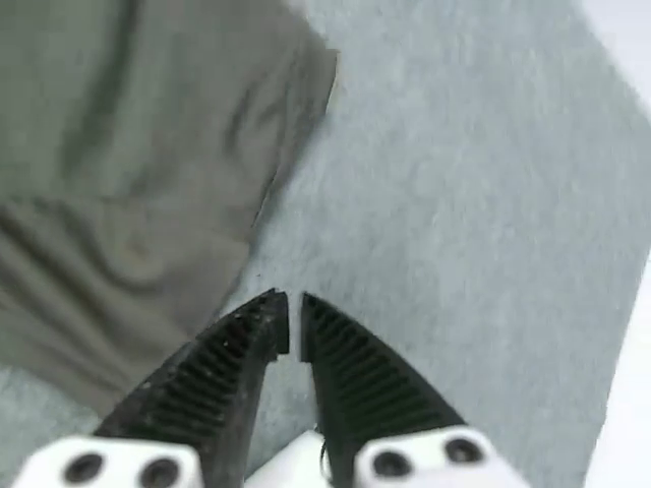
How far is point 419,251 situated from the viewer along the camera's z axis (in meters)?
0.31

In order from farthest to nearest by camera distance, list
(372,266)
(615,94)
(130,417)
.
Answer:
1. (615,94)
2. (372,266)
3. (130,417)

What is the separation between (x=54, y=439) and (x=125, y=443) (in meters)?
0.17

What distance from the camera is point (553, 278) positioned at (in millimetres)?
384

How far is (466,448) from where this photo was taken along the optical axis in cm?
7.8

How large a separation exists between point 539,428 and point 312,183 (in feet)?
0.93

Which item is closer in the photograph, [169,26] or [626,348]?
[169,26]

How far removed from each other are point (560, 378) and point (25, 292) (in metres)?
0.39

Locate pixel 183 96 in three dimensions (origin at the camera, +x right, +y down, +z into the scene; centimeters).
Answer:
(-6.9, -7.2, 23.5)

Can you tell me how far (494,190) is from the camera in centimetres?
35.1

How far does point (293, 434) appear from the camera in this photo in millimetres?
265

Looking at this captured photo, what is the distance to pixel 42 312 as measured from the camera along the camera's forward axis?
205mm

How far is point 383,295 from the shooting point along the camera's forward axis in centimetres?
29.8

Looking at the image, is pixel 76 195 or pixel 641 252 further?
pixel 641 252

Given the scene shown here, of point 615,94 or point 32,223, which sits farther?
point 615,94

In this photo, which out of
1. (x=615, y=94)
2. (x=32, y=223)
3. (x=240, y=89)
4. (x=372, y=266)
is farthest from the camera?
(x=615, y=94)

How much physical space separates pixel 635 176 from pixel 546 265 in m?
0.15

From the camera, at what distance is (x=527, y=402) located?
1.213 ft

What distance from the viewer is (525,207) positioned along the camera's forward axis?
0.37 meters

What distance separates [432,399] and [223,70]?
210mm

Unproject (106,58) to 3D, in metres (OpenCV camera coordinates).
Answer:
(-0.100, -0.084, 0.218)

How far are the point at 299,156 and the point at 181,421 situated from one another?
0.662 feet

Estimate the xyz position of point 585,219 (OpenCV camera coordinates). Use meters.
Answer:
(0.232, -0.017, 0.405)
